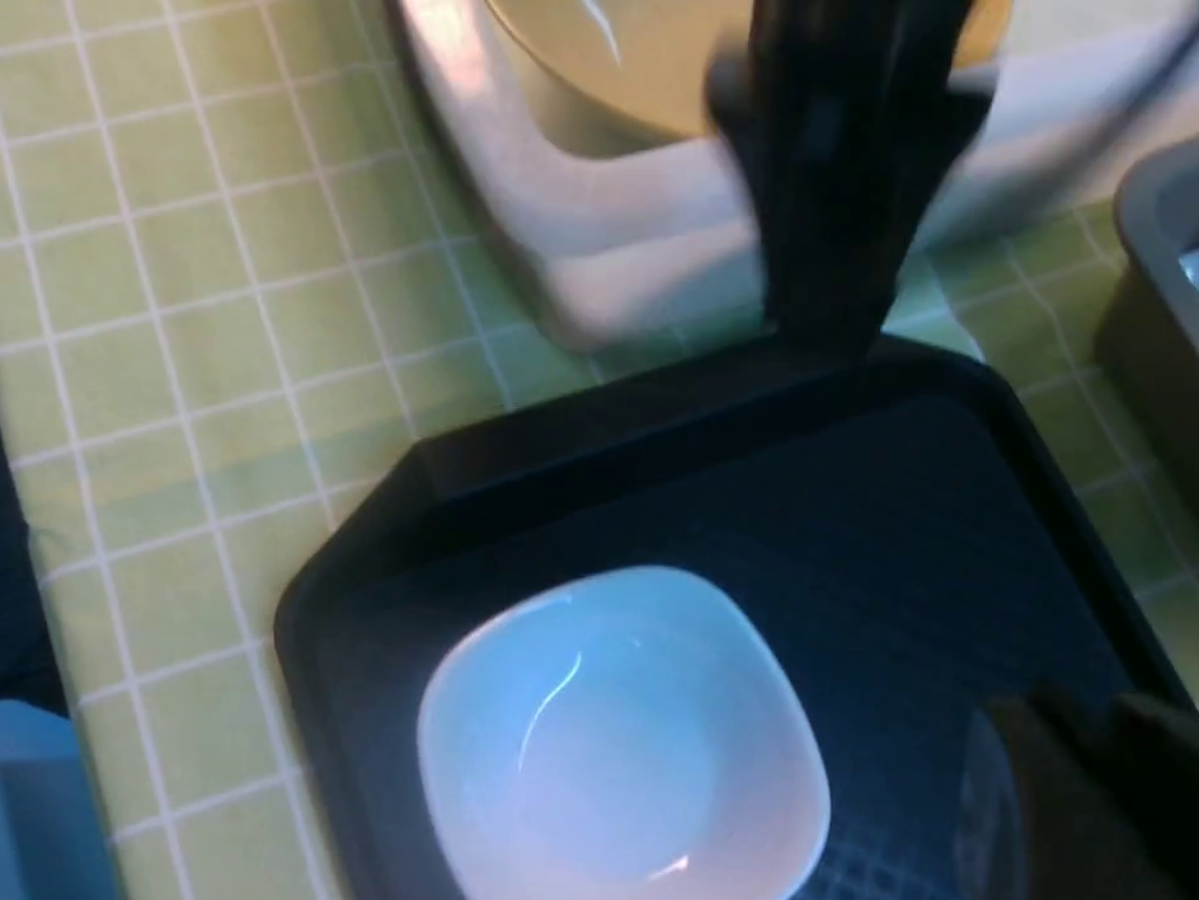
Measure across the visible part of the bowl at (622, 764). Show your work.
Actual size ≈ 13.5 cm
Opposite edges: (418, 741), (814, 741)
Apparent size = 814 − 418 = 396 px
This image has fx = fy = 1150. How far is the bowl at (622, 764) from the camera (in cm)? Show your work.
Depth = focal length × actual size / apparent size = 1150 × 13.5 / 396 = 39.2 cm
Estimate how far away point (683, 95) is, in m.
0.51
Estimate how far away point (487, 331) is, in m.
0.47
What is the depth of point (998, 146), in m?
0.41
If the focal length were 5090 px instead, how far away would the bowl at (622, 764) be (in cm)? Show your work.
Depth = focal length × actual size / apparent size = 5090 × 13.5 / 396 = 173.5 cm
